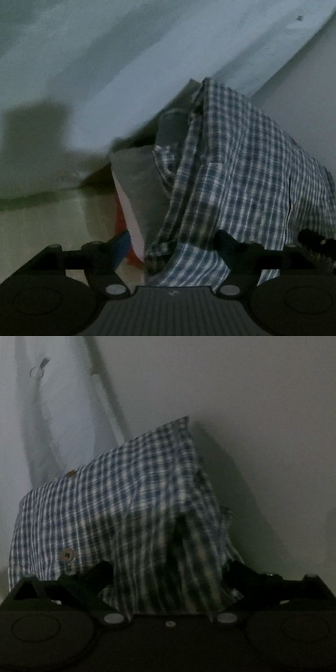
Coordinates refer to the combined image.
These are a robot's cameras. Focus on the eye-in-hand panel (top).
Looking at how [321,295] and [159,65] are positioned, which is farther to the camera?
[159,65]

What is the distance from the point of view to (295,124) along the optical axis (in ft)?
1.079

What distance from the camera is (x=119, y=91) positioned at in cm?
22.5

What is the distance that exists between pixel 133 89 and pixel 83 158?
14.4 cm

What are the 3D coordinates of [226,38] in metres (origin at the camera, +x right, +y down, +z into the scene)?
(0.077, -0.182, 0.216)

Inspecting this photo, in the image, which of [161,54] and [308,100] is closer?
[161,54]

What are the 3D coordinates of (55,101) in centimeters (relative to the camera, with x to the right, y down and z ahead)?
(-13.2, -8.0, 19.1)

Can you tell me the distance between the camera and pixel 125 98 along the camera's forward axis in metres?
0.238

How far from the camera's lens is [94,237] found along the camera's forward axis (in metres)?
0.312

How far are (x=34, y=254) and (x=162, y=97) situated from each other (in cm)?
31.4

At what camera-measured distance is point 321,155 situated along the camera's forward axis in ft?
0.962

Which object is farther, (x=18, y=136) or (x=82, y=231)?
(x=82, y=231)

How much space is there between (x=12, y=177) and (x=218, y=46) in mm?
377

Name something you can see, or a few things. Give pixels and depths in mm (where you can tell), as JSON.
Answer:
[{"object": "pale sheet", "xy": [95, 64], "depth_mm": 181}, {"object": "checked shirt", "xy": [238, 181]}, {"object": "grey folded cloth", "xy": [142, 181]}]

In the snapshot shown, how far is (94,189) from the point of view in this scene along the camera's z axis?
0.390 m

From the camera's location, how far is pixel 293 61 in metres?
0.309

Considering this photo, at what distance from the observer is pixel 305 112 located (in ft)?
1.021

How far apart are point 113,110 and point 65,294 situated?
0.779 ft
